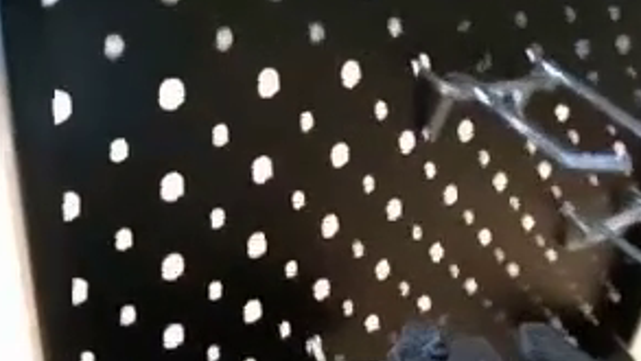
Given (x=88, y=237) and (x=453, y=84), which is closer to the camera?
(x=88, y=237)

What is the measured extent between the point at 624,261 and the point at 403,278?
0.168 meters

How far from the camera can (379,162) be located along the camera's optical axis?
0.773 feet

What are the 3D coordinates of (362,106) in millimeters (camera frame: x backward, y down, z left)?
(-221, -23, -13)

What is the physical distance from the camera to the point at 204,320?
0.218 meters

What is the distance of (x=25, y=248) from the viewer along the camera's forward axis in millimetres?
174

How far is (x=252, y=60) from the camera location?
7.59 inches

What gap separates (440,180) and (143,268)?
0.363 feet

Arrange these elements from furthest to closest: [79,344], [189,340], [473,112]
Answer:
[473,112]
[189,340]
[79,344]

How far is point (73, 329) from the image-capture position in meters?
0.189

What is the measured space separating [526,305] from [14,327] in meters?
0.300

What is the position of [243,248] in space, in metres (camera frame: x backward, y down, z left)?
(-0.216, 0.021, 0.022)

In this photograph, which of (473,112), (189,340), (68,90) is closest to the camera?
(68,90)

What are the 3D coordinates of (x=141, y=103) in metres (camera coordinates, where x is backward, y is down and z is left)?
(-0.179, -0.018, 0.042)

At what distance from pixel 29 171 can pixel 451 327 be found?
0.189m

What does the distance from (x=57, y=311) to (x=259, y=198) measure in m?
0.061

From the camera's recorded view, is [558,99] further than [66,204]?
Yes

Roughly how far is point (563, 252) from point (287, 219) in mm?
165

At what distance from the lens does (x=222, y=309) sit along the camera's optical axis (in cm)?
22.0

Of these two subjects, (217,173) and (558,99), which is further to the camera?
(558,99)

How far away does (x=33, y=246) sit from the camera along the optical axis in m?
0.174

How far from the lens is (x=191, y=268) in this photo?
0.208 meters

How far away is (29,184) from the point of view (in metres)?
0.170
